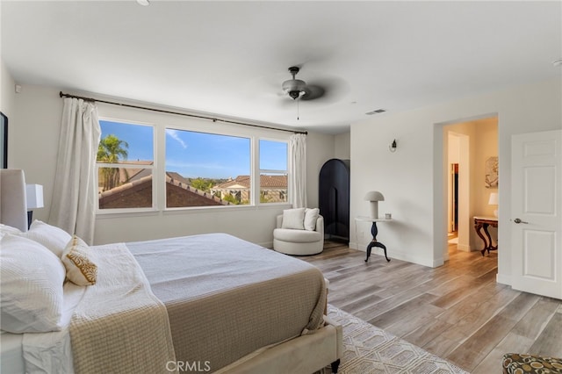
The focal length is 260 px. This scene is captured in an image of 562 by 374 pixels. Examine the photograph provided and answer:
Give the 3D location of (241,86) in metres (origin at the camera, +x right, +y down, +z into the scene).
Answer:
(-0.51, -1.29, 3.37)

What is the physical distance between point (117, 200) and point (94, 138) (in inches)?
38.0

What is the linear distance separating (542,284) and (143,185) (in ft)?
18.2

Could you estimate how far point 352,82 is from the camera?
10.6ft

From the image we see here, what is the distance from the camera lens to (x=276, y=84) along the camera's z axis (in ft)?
10.7

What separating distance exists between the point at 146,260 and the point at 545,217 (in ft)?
14.2

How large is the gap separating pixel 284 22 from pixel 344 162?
4.19 metres

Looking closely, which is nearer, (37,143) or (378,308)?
(378,308)

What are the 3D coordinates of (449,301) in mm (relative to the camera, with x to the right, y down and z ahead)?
(1885, 1285, 2941)

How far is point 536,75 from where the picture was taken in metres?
3.04

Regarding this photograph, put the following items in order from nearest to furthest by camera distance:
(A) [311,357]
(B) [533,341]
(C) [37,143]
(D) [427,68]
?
1. (A) [311,357]
2. (B) [533,341]
3. (D) [427,68]
4. (C) [37,143]

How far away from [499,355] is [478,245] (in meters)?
4.00

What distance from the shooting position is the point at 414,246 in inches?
175

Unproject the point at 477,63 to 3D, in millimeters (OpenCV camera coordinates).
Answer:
(2048, -1288, 2738)

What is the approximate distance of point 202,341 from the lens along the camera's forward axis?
1379mm

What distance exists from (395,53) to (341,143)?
4034mm

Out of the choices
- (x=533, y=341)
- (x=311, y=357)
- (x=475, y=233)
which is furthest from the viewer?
(x=475, y=233)

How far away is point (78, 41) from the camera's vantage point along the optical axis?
2340 millimetres

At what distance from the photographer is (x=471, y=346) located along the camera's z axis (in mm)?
2125

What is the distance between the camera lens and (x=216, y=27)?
2.12 metres

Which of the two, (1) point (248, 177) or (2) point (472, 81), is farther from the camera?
(1) point (248, 177)

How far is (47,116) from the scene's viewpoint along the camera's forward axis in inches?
135

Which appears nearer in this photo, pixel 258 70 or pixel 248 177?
pixel 258 70
